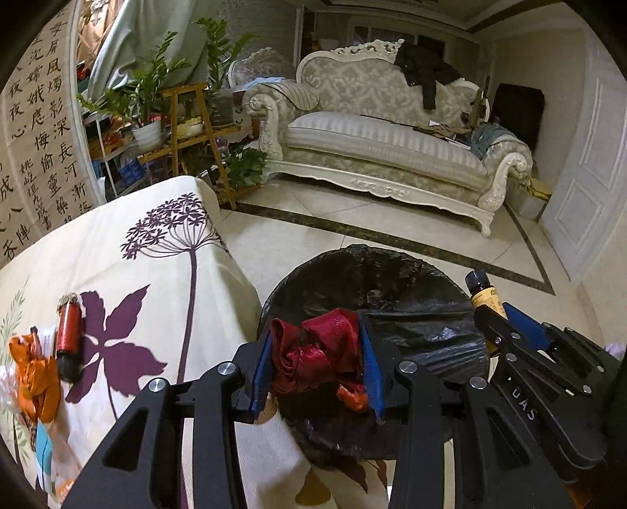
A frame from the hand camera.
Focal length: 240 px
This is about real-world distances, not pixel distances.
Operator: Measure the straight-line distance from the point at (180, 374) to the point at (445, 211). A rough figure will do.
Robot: 1.74 m
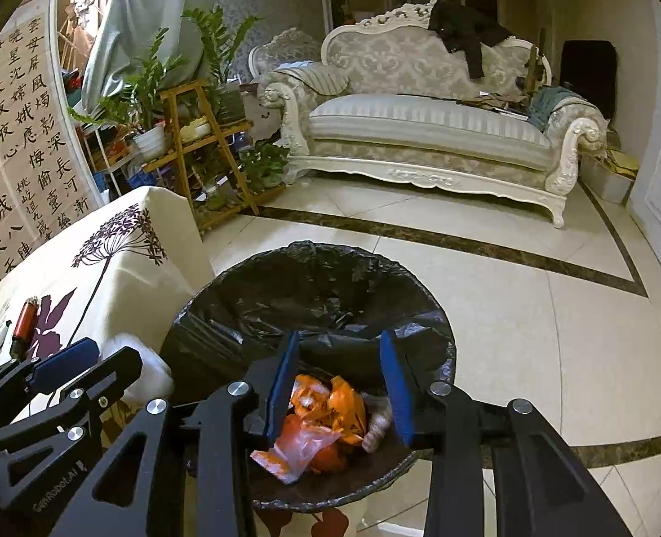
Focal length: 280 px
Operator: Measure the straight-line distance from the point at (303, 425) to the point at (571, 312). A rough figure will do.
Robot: 1.09 m
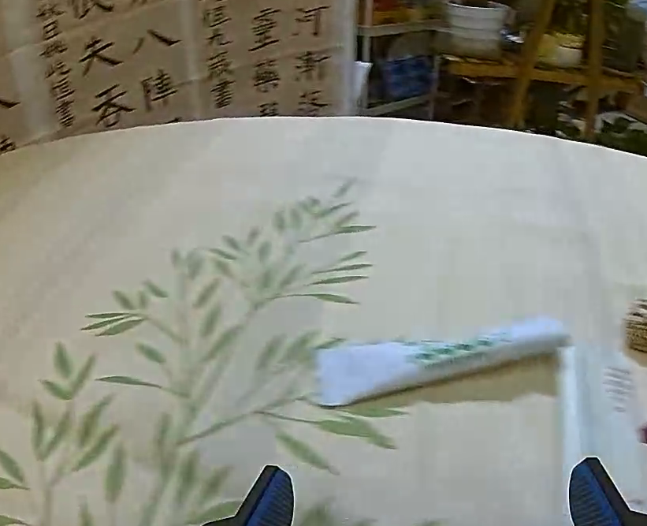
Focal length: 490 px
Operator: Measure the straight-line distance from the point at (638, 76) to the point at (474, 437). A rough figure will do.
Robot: 1.32 m
